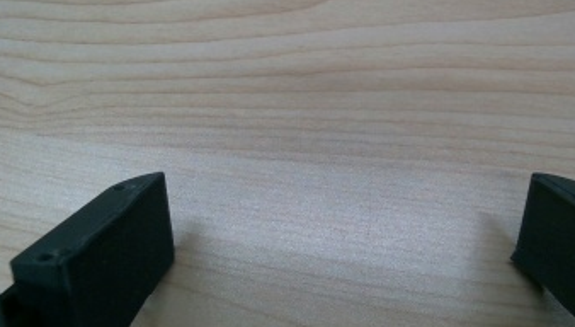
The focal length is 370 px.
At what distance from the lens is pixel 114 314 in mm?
67

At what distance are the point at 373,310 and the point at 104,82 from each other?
0.111 metres

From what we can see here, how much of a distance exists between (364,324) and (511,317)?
36 millimetres

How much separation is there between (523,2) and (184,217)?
145mm

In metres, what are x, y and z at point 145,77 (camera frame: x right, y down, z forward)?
(-0.048, -0.029, 0.128)

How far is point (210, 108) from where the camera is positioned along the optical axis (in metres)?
0.121

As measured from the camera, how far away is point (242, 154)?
4.43 inches

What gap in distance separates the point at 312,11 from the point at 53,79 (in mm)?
93

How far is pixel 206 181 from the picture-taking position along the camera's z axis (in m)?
0.109

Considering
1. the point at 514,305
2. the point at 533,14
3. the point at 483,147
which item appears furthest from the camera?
the point at 533,14

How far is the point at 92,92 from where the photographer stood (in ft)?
0.415

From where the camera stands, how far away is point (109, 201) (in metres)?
0.073

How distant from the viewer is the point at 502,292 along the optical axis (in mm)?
89

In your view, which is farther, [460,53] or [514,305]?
[460,53]

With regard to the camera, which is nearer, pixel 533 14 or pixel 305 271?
pixel 305 271

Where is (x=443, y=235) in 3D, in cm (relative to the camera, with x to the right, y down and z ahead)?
(4.2, 2.0, 9.7)

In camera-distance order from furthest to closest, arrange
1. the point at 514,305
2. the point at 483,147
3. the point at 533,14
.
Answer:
the point at 533,14 → the point at 483,147 → the point at 514,305

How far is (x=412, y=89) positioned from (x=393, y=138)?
0.021 metres

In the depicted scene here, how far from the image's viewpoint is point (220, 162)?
11.1cm

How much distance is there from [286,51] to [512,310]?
0.103 meters

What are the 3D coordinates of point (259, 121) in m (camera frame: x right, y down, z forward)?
(-0.009, -0.013, 0.117)

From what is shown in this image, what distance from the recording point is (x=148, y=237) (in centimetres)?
7.7

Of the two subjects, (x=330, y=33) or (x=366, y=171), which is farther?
(x=330, y=33)
